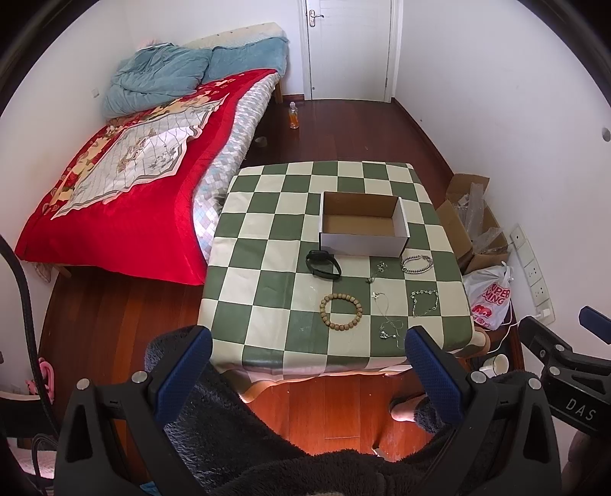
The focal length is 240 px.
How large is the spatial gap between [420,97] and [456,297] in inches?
72.75

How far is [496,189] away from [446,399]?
1.230 m

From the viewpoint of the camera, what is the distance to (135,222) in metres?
0.572

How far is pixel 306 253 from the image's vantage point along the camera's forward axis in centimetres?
50.9

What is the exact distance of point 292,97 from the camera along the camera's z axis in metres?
2.085

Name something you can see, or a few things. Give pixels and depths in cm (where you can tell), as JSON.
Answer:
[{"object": "white box", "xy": [365, 223], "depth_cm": 54.6}, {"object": "green stone bracelet", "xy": [424, 302]}, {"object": "wooden bead bracelet", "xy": [341, 311]}, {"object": "checkered table", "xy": [267, 244], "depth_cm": 52.8}, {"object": "thick silver chain bracelet", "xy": [417, 264]}, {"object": "thin silver necklace", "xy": [389, 324]}]

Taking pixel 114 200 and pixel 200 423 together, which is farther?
pixel 114 200

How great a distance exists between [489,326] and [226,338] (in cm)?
100.0

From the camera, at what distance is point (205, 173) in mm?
650

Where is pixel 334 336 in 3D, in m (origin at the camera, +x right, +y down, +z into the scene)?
(0.050, 0.141, 0.409)

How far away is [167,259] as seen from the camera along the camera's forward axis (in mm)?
673

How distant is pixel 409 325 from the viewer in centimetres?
40.9

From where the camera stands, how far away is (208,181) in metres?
0.642

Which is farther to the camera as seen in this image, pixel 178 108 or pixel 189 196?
pixel 178 108

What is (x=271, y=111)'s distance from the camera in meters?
1.961

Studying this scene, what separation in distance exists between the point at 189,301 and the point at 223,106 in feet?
3.135

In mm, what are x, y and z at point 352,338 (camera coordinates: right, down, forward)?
(83, 145, 404)

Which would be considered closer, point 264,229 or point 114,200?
point 264,229
